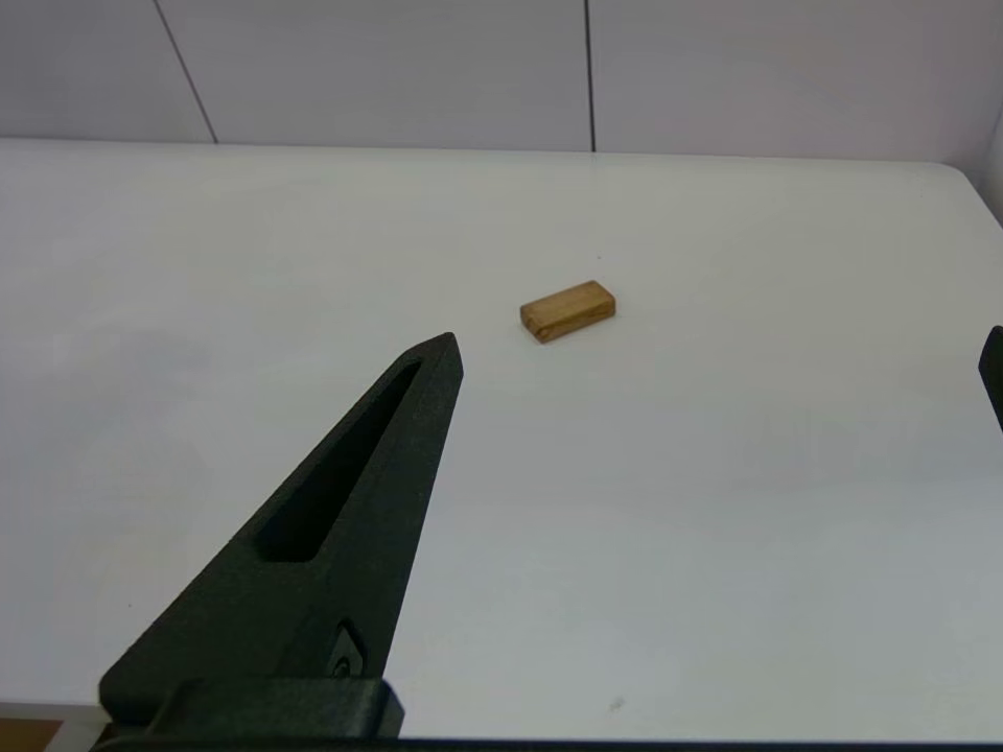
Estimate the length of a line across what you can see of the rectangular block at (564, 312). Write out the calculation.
Real size ≈ 7.0 cm
Opposite edges: (525, 327), (613, 294)
Size in pixels = √((613 − 525)² + (327 − 294)²) = 94 px
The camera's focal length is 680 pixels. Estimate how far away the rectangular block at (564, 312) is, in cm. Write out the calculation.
Depth = focal length × real size ÷ size in pixels = 680 × 7.0 ÷ 94 = 50.6 cm
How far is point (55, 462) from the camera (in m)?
0.405
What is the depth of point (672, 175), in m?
0.676
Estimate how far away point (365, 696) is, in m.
0.062
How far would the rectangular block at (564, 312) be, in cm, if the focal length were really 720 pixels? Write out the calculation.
Depth = focal length × real size ÷ size in pixels = 720 × 7.0 ÷ 94 = 53.6 cm
